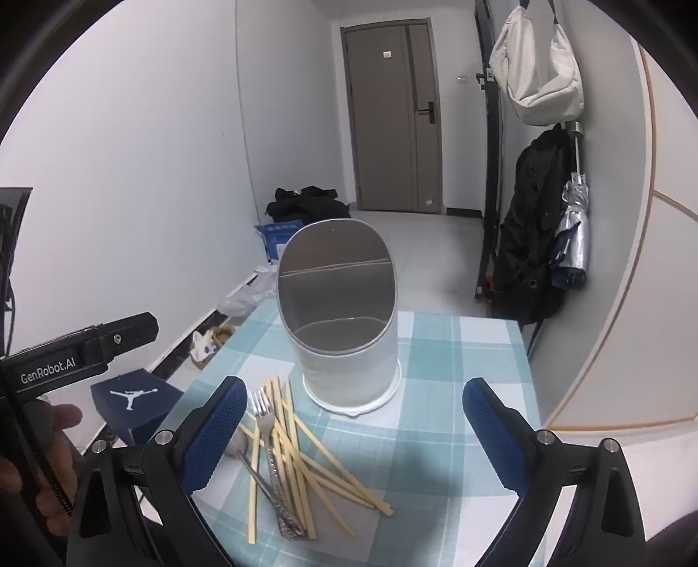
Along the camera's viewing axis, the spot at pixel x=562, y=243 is 0.373 m out.
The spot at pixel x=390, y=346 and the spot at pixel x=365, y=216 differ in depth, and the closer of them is the spot at pixel x=390, y=346.
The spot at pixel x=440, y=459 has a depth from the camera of 0.220 m.
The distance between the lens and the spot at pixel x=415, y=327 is 0.392 m.
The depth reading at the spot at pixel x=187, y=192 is 0.850 m.
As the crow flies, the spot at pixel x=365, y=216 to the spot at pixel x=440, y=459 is 2.300 m.
